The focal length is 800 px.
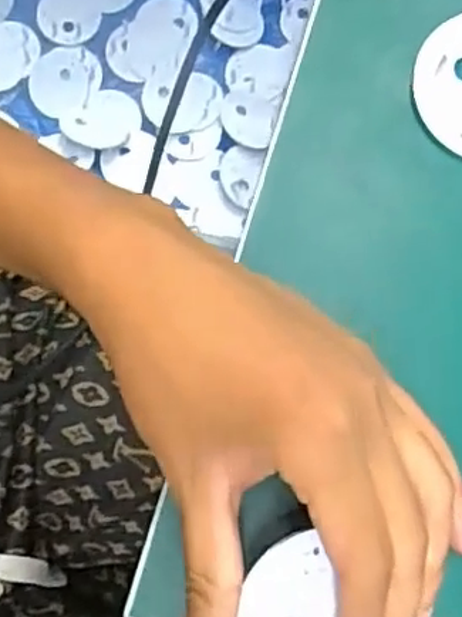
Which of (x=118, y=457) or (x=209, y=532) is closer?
(x=209, y=532)

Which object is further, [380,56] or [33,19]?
[33,19]

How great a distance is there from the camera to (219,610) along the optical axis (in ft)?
0.798

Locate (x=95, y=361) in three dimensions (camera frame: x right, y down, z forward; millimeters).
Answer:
(-74, 29, 439)

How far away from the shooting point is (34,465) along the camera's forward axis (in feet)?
1.431

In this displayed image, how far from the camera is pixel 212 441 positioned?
0.778 ft

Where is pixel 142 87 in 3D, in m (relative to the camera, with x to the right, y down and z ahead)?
(-0.086, -0.215, 0.779)

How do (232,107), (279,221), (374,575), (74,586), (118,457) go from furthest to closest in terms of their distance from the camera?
(232,107), (74,586), (118,457), (279,221), (374,575)

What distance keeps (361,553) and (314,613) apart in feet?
0.133

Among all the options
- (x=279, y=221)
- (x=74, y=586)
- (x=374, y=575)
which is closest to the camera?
(x=374, y=575)

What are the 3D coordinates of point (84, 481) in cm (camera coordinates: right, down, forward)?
(-8.0, 9.5, 44.1)

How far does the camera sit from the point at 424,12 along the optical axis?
31.4 centimetres

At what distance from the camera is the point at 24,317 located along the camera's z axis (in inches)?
18.02

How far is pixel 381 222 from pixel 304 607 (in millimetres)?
142

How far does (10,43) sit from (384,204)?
23.41 inches

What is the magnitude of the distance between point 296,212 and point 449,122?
0.222 ft

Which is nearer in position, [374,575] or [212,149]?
[374,575]

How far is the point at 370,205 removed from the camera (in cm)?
30.8

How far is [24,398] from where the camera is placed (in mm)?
435

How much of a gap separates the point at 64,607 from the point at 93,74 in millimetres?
506

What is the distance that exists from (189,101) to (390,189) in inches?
20.26

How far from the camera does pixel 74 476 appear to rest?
44.2 cm

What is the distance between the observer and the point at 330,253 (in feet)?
1.011
